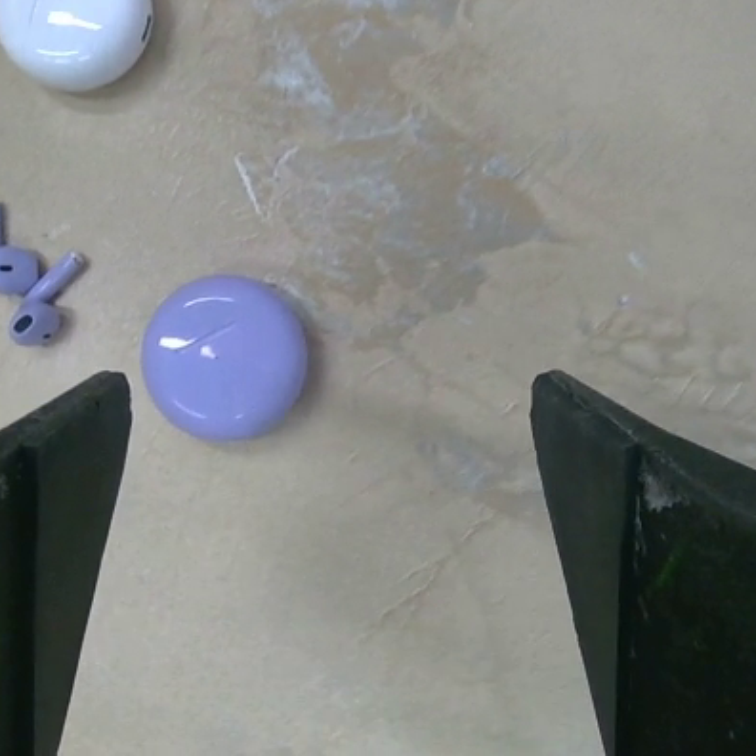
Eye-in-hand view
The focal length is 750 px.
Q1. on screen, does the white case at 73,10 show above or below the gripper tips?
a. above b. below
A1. a.

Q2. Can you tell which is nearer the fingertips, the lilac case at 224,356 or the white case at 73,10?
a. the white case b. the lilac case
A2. b.

